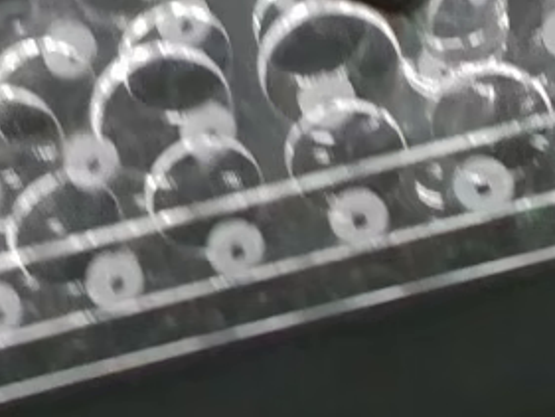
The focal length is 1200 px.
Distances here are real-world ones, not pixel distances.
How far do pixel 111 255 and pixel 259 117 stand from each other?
3.9 cm

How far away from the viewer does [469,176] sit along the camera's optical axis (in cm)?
22.9

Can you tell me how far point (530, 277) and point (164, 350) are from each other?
70mm

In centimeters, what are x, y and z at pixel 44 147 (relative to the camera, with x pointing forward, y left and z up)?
(23.6, 4.6, 1.2)

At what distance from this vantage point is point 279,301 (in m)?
0.228

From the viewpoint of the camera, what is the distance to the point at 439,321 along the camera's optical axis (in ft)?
0.738

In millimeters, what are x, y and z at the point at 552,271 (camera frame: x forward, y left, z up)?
(226, -51, -12)

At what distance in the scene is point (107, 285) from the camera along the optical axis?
0.752 feet

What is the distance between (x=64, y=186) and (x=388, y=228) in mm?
63

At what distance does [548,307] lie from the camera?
224 mm

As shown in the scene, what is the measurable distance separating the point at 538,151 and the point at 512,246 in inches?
0.74

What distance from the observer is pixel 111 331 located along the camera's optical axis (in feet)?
0.751

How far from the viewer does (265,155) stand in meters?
0.233

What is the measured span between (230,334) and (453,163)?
53mm

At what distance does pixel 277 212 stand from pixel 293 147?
0.51 inches

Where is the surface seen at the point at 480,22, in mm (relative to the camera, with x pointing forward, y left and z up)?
(234, -39, 36)

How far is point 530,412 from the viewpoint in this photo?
218 millimetres

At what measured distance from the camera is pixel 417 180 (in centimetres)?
23.0
